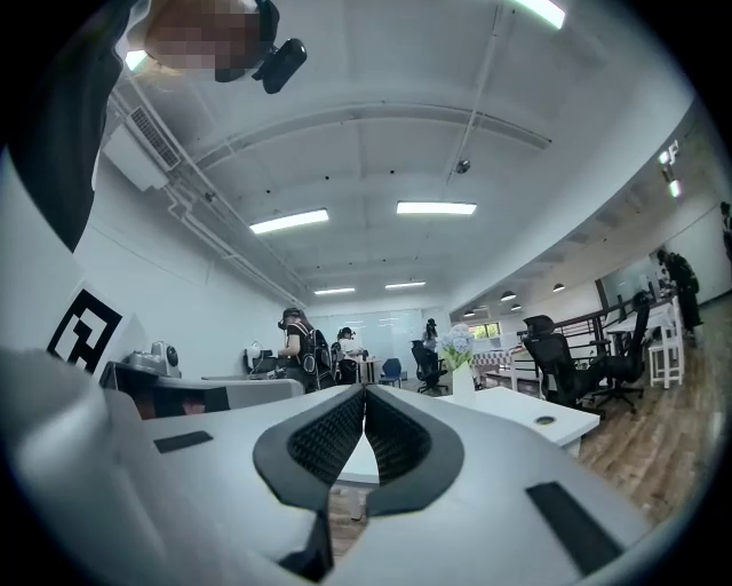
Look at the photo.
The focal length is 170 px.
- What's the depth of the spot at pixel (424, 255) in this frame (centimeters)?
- 516.4 centimeters
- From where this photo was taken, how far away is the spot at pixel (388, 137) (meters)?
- 1.889 meters
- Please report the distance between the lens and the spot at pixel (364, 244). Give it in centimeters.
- 445.6 centimeters
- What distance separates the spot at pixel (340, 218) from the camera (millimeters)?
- 3445 millimeters
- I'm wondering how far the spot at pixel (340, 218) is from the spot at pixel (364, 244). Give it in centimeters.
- 116.2 centimeters
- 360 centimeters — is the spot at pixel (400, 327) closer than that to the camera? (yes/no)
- no
